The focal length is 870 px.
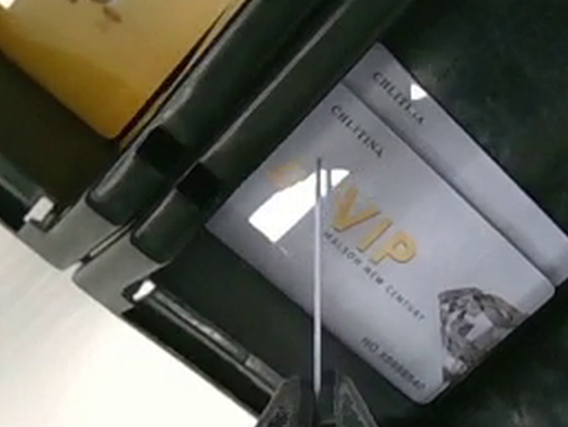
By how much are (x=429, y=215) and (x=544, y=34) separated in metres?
0.055

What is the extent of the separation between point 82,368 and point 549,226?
0.142m

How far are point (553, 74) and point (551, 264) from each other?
2.04 inches

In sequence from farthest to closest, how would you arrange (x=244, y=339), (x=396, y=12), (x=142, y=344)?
(x=142, y=344) → (x=244, y=339) → (x=396, y=12)

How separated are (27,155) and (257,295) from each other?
0.068m

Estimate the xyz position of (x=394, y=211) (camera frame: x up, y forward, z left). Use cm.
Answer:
(0.0, 23.2, -3.0)

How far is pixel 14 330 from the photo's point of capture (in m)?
0.258

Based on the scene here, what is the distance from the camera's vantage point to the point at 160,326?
0.211 m

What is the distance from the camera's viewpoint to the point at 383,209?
0.761 feet

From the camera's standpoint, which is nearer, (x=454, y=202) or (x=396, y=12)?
(x=396, y=12)

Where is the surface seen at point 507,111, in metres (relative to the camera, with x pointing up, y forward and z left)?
(0.027, 0.229, -0.059)

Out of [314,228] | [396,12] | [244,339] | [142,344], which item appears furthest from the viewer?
[142,344]

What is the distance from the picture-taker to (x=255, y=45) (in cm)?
15.3

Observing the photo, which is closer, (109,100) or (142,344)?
(109,100)

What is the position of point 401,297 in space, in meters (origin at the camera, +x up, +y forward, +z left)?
(-0.024, 0.240, -0.033)

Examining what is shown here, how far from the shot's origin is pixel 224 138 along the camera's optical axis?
0.157 metres

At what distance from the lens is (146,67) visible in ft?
0.744

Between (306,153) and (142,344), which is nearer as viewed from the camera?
(306,153)

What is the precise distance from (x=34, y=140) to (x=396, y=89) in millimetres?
90

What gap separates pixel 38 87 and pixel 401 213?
0.325ft

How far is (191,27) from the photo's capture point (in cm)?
22.3

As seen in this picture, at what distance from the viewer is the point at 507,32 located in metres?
0.223

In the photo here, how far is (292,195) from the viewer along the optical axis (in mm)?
233
